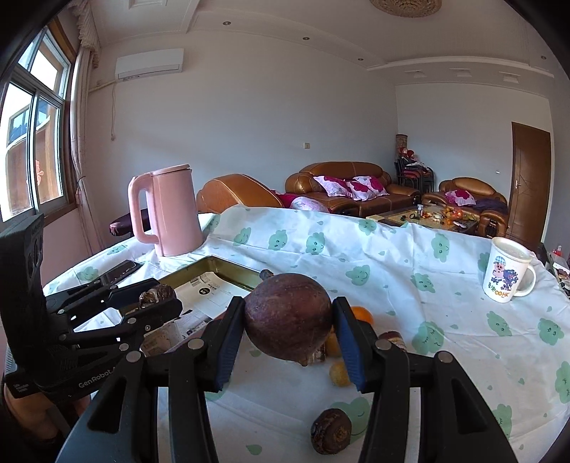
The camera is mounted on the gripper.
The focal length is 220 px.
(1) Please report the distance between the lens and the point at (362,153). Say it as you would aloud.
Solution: eleven feet
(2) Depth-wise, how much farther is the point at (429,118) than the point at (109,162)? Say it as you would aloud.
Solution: five feet
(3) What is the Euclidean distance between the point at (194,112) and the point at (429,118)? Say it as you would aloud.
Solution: fourteen feet
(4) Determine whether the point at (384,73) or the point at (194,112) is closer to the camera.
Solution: the point at (194,112)
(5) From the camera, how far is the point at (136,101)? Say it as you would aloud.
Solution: five feet
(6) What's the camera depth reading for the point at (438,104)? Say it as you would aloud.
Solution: nine feet
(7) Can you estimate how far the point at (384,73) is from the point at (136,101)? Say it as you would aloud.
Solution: fourteen feet
